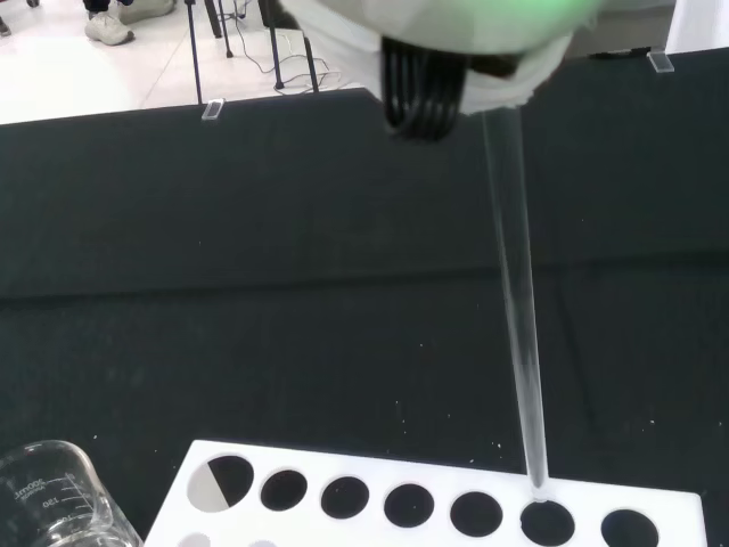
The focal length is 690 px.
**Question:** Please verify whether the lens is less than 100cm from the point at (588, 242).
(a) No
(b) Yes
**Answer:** b

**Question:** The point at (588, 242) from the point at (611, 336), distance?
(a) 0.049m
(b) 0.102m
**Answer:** b

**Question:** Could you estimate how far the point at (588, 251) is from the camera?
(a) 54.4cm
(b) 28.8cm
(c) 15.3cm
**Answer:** a

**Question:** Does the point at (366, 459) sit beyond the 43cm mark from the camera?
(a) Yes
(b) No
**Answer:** b

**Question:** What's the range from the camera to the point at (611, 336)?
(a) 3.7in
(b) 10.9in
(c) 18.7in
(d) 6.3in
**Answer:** c

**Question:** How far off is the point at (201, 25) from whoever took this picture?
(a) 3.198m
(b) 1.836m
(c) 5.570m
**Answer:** a

